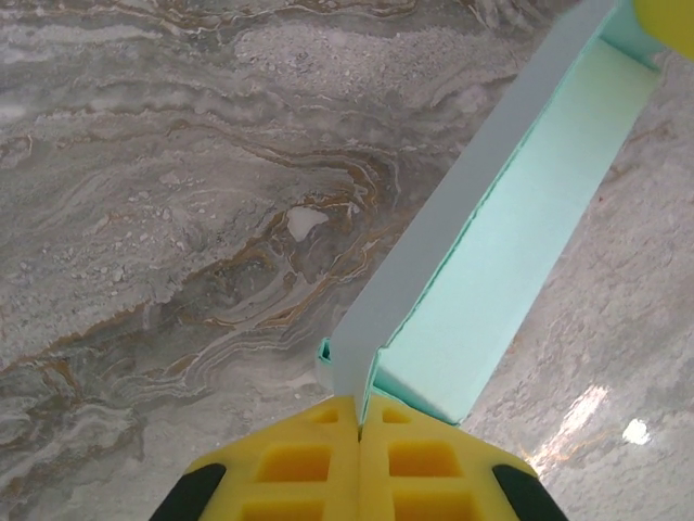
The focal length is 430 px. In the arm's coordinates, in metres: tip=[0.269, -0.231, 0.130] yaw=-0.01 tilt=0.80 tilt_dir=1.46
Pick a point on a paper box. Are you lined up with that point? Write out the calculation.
Paper box: at (510, 239)
Spot straight below the gripper: (334, 417)
Gap right in the picture ≈ 0.046 m
Gap up in the picture ≈ 0.048 m
Picture right, in the arm's axes = (cos(yaw), sin(yaw)) = (cos(-0.01), sin(-0.01)) = (1.000, -0.010)
Picture up, in the arm's axes = (-sin(yaw), cos(yaw)) = (0.010, 1.000)
Move = gap right * picture right + gap up * picture up = 0.046 * (1.000, -0.010) + 0.048 * (0.010, 1.000) = (0.046, 0.048) m
Target = tip + move = (0.269, -0.231) + (0.046, 0.048) = (0.315, -0.183) m
Length of the move = sqrt(0.046^2 + 0.048^2) = 0.066 m
Lined up (within 0.02 m)? 0.066 >= 0.02, so no
